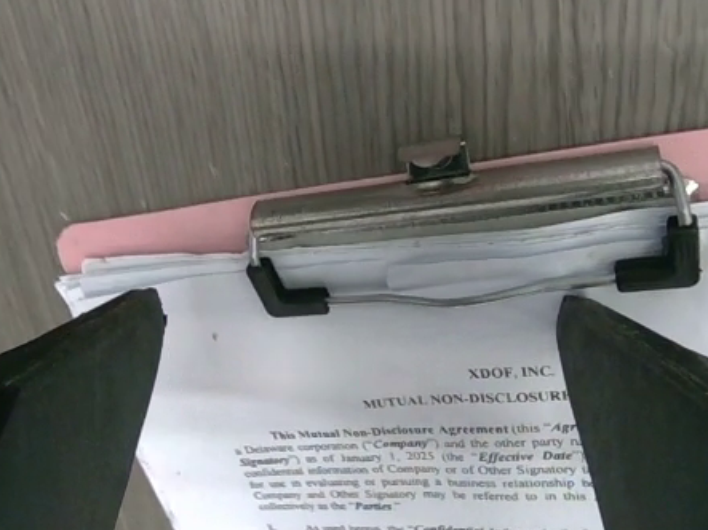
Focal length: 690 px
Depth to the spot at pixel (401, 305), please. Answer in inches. around 6.4 in
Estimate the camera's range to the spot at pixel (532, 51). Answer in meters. around 0.131 m
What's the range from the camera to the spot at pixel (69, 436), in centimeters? around 10.7 cm
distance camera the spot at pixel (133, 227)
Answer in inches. around 7.1 in
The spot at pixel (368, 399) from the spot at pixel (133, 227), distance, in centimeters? around 7.5 cm
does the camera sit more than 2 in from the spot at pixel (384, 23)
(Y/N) Y
